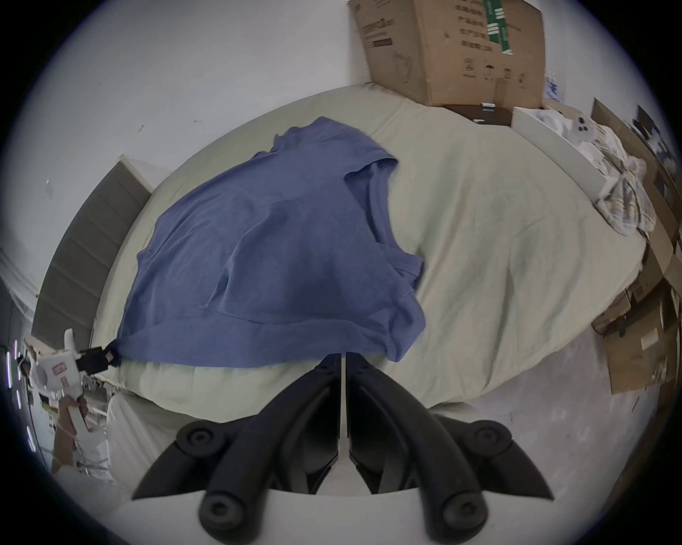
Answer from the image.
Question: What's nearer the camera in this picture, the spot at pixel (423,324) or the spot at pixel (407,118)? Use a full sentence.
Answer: Of the spot at pixel (423,324) and the spot at pixel (407,118), the one in front from the camera's view is the spot at pixel (423,324).

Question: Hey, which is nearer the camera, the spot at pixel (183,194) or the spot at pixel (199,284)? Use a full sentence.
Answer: For the spot at pixel (183,194) versus the spot at pixel (199,284), closer to the camera is the spot at pixel (199,284).

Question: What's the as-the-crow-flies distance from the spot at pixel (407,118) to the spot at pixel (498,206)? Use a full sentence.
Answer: The estimated distance from the spot at pixel (498,206) to the spot at pixel (407,118) is 32.5 cm.

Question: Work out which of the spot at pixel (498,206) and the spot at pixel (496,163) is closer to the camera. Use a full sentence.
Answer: Between the spot at pixel (498,206) and the spot at pixel (496,163), the one closer to the camera is the spot at pixel (498,206).

